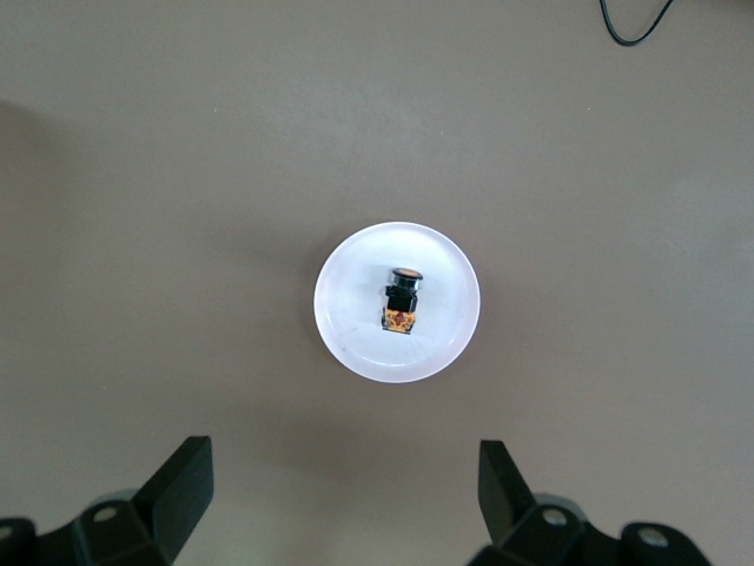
> How far does the white plate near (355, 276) sit from the gripper fingertips?
[1] 23.6 cm
[2] 35.7 cm
[2] 35.7 cm
